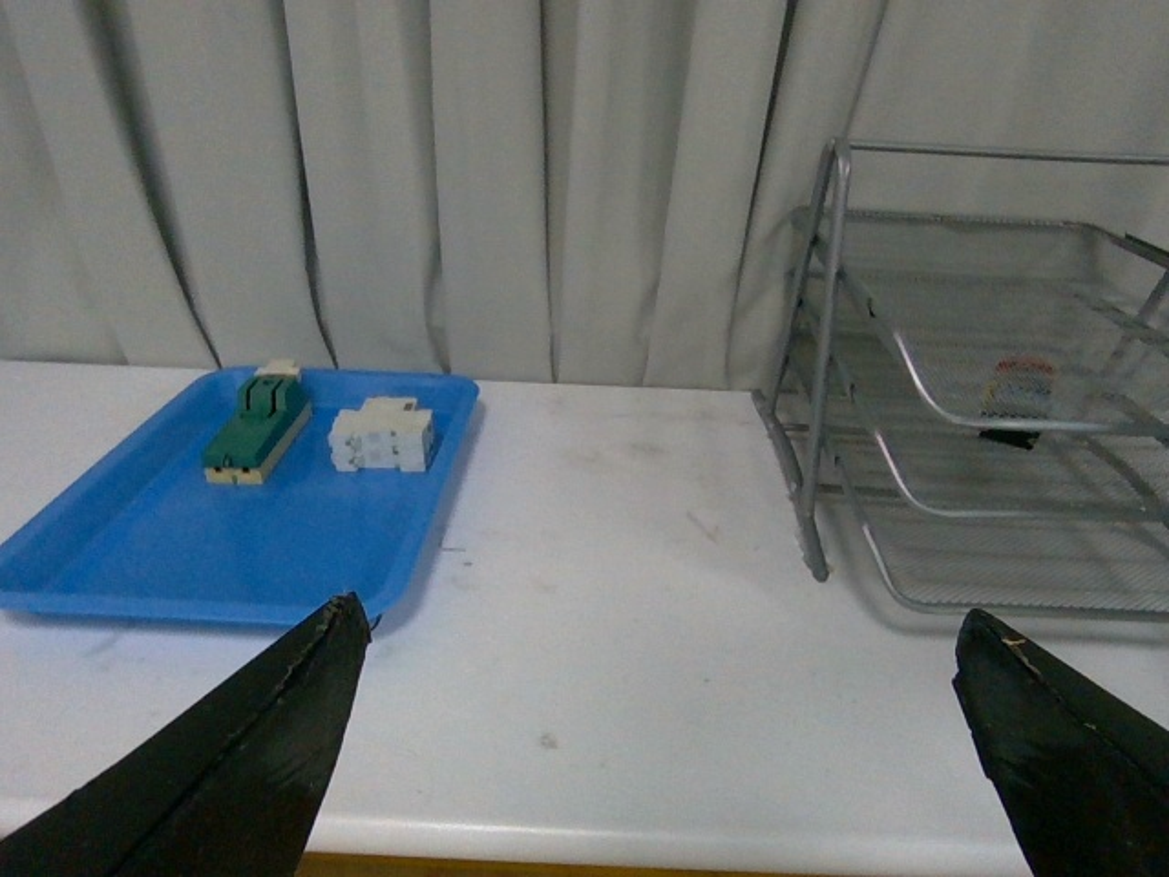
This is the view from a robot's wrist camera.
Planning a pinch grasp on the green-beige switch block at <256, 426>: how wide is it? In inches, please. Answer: About 2.1 in.
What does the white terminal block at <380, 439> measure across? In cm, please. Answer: About 8.3 cm.
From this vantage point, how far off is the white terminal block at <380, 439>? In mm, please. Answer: About 592 mm.
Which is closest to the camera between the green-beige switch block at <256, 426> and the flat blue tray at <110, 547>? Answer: The flat blue tray.
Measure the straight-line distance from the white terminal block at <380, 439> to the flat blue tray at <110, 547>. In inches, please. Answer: About 8.0 in.
